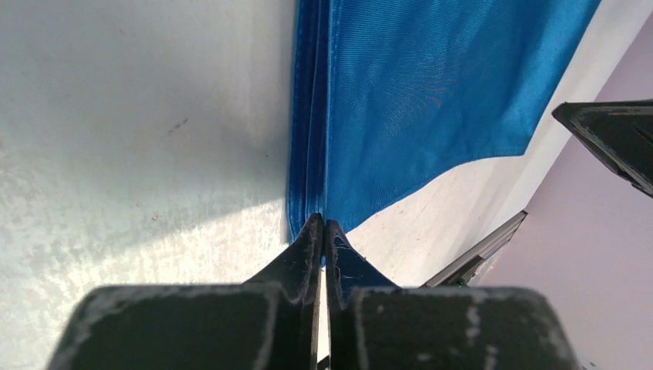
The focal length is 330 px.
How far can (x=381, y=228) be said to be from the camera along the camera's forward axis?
0.806 ft

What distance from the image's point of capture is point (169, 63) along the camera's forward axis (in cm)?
9.1

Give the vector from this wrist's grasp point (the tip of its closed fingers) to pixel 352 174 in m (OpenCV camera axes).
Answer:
(0.014, -0.024, 0.022)

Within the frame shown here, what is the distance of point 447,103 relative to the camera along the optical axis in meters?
0.20

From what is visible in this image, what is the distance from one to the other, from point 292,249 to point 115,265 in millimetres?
63

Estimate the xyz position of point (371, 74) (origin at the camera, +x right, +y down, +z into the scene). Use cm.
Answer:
(1.9, -4.9, 14.4)

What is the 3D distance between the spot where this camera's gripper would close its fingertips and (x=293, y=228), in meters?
0.02

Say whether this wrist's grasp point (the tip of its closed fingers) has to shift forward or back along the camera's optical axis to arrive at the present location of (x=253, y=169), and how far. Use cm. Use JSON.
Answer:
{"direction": "back", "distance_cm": 1.8}

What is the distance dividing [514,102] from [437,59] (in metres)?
0.12

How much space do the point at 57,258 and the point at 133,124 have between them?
0.156 ft

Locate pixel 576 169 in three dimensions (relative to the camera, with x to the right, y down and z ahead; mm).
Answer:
(468, -33, 618)

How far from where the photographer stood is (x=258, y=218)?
149 millimetres

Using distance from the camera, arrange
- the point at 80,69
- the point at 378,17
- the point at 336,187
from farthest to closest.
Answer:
the point at 336,187, the point at 378,17, the point at 80,69

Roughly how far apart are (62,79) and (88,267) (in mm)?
61

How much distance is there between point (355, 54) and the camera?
132mm

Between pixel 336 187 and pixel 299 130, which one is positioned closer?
pixel 299 130

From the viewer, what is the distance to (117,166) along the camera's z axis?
96mm

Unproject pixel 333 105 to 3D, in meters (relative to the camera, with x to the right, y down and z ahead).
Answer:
(0.002, -0.033, 0.135)

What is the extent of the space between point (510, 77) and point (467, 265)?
0.37m

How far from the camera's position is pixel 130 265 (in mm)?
117

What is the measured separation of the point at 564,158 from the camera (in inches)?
24.69

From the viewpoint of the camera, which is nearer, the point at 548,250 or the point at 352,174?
the point at 352,174

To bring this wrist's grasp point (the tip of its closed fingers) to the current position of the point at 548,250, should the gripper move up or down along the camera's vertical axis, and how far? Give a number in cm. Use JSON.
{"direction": "down", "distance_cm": 11.6}

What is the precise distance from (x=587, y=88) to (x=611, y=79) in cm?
13.6

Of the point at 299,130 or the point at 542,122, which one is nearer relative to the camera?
the point at 299,130

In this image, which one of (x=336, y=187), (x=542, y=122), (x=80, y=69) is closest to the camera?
(x=80, y=69)

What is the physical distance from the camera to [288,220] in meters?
0.16
